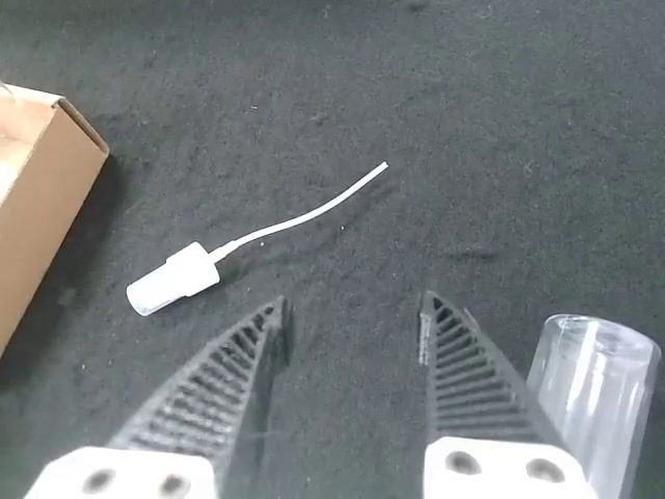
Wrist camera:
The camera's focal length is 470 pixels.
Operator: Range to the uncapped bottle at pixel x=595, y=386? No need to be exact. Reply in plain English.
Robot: The uncapped bottle at pixel x=595, y=386 lies at roughly 8 inches from the camera.
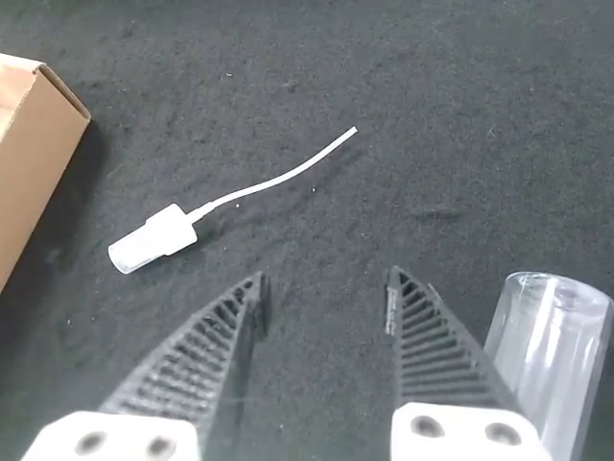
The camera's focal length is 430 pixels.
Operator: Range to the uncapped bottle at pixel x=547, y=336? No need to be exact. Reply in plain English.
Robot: The uncapped bottle at pixel x=547, y=336 lies at roughly 8 inches from the camera.
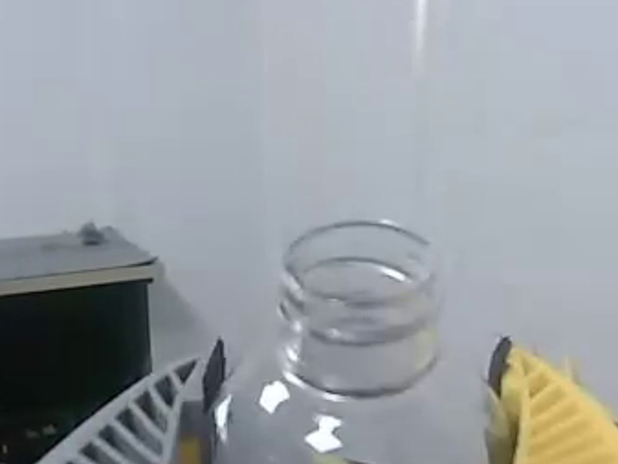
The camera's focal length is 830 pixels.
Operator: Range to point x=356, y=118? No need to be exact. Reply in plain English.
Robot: Point x=356, y=118 lies at roughly 41 inches from the camera.
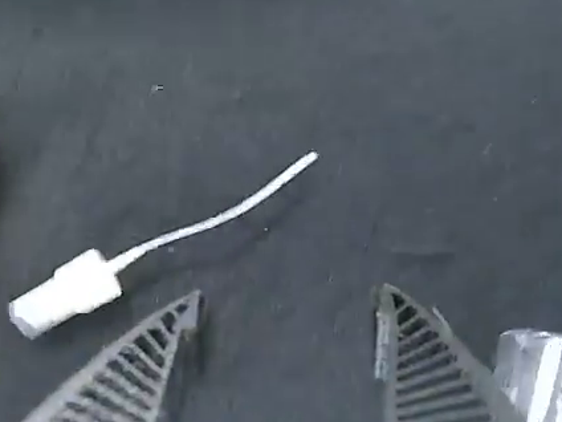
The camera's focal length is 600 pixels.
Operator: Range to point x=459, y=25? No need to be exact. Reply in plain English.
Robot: Point x=459, y=25 lies at roughly 13 inches from the camera.
